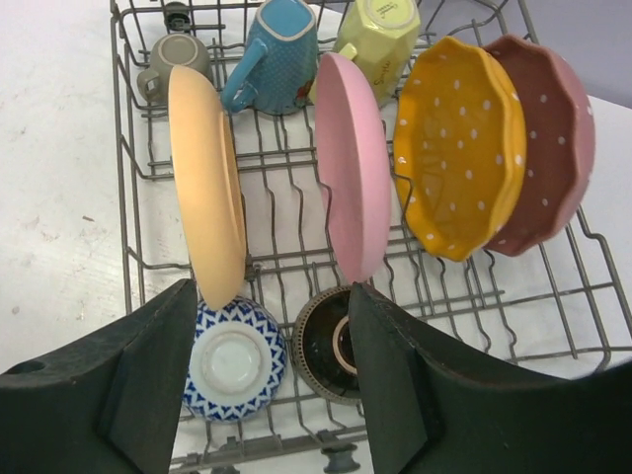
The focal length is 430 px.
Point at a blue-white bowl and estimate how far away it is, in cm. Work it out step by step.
Position in the image: (238, 355)
Endpoints: (228, 420), (248, 299)
Size in the image = sqrt((248 - 228)^2 + (420 - 299)^2) = 123 px
Real size ≈ 10.3 cm
Depth = focal length * real size / size in the image = 430 * 10.3 / 123 = 36.0 cm
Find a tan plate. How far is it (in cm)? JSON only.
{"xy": [200, 128], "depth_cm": 27.7}
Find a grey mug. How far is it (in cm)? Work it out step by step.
Position in the image: (180, 49)
Endpoints: (136, 81), (206, 49)
Size in the image = sqrt((206 - 136)^2 + (81 - 49)^2) = 77 px
Real size ≈ 7.8 cm
Depth = focal length * real size / size in the image = 430 * 7.8 / 77 = 43.6 cm
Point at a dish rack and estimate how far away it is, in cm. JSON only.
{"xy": [534, 306], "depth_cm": 46.5}
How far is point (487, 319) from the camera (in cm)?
45.6
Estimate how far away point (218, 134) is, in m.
0.296
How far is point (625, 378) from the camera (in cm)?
3.6
